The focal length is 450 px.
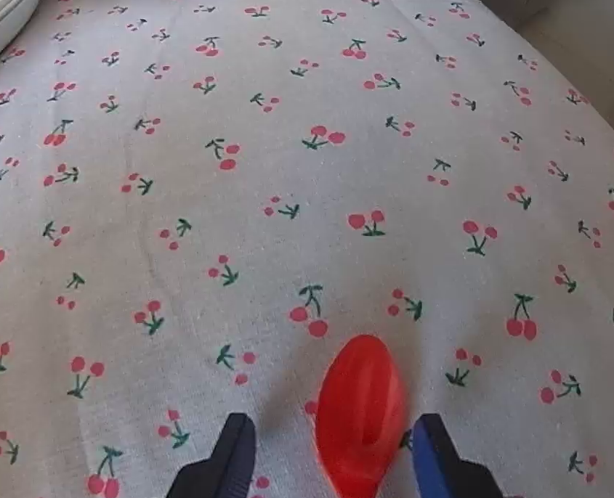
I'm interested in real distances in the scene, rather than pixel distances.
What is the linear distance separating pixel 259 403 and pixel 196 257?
0.184 feet

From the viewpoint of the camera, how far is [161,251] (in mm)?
155

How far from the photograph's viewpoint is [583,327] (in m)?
0.141

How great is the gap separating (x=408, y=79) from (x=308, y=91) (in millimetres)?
49

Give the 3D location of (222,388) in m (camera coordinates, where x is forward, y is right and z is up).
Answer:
(0.131, -0.026, -0.042)

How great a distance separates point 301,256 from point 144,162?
0.079m

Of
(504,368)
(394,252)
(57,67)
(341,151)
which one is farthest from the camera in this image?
(57,67)

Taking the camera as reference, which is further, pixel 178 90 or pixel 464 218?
pixel 178 90

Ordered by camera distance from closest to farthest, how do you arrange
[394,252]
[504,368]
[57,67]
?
[504,368] < [394,252] < [57,67]

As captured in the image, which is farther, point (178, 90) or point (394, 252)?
point (178, 90)

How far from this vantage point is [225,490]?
8.4cm

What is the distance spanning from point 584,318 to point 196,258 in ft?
0.473

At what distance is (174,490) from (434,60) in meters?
0.219

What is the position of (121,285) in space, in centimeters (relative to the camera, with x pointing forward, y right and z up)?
(14.8, -6.6, -1.1)

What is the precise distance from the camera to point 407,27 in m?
0.226

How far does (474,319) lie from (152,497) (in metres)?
0.120

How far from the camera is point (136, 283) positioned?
0.149 metres

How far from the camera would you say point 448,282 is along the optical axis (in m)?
0.150

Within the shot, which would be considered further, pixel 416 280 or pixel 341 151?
pixel 341 151

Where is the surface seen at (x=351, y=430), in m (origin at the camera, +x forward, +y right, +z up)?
(0.119, 0.012, -0.051)

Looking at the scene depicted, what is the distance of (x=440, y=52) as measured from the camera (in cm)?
21.5

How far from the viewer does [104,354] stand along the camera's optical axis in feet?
0.446

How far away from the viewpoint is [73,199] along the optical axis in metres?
0.166
